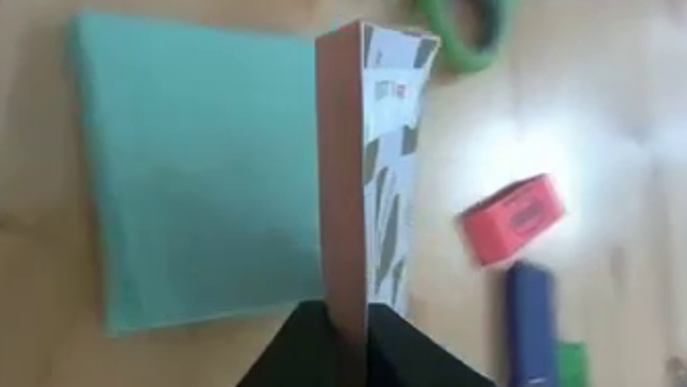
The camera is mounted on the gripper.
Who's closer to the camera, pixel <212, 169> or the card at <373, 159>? the card at <373, 159>
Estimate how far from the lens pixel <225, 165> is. about 0.175 metres
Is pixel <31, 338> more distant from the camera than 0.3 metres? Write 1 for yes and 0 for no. 0
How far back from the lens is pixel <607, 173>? about 0.310 metres
